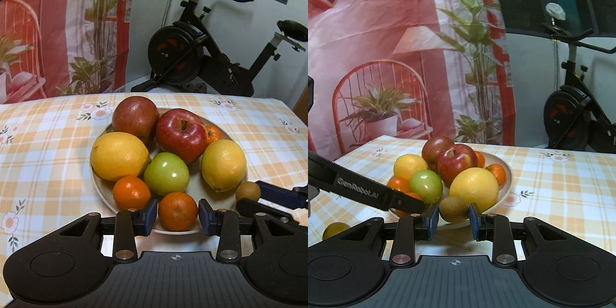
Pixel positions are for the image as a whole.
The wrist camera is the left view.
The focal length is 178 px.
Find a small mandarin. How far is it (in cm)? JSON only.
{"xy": [213, 134], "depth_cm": 24.3}
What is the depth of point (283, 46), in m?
0.870
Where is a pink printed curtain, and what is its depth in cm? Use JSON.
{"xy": [50, 47], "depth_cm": 38.1}
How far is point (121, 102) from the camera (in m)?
0.204
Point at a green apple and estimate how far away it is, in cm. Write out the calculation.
Position in the image: (167, 174)
Endpoints: (149, 164), (186, 188)
Apparent size = √((186 − 149)² + (188 − 164)²) = 44 px
Real size ≈ 4.5 cm
Distance = focal length × real size / apparent size = 178 × 4.5 / 44 = 18.2 cm
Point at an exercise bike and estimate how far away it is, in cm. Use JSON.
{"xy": [204, 54], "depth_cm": 102.6}
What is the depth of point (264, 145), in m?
0.303
